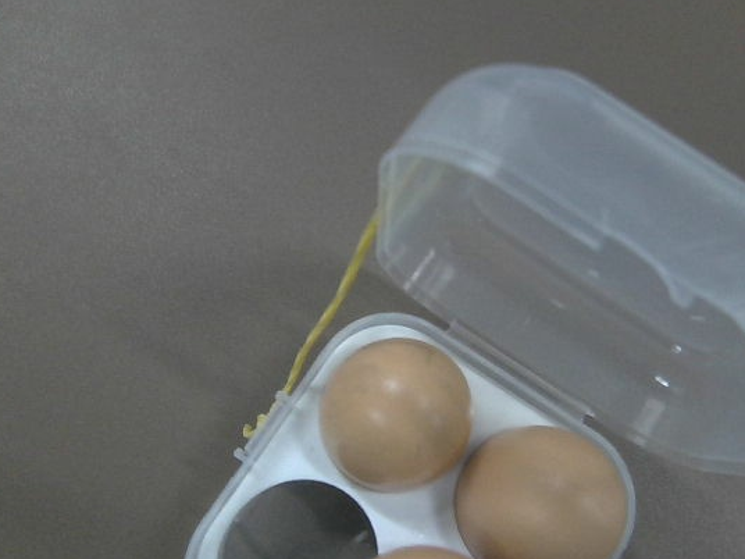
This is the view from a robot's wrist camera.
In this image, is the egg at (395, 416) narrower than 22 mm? No
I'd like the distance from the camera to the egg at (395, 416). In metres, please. Looks like 0.160 m.
